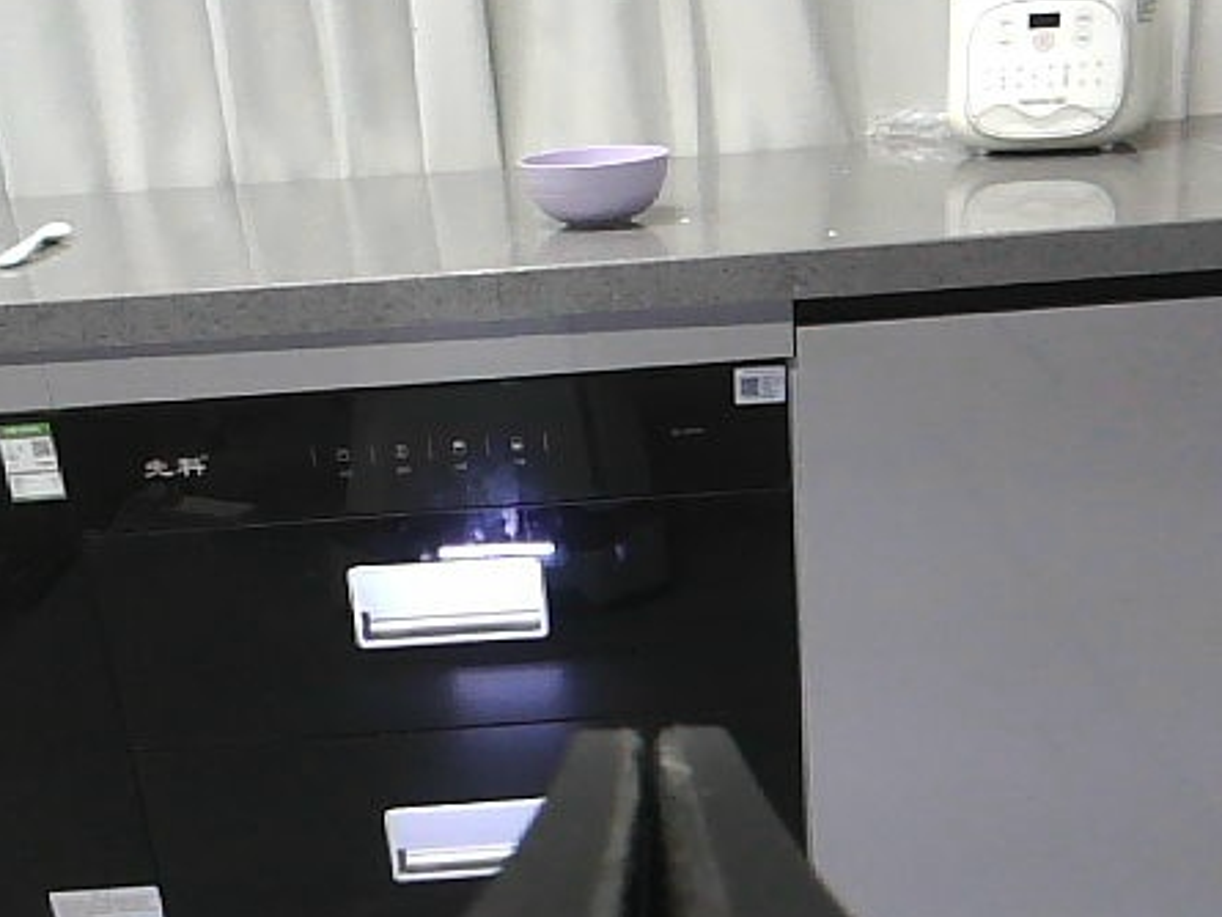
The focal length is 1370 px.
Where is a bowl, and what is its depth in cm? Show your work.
Location: (608, 182)
Edges: (525, 186), (660, 186)
Span in pixels = 660 - 525 = 135 px
Actual span ~ 11.5 cm
Depth = focal length * actual span / span in pixels = 1370 * 11.5 / 135 = 116.7 cm
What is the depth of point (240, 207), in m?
1.459
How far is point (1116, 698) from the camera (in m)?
1.188
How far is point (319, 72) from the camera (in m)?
1.629
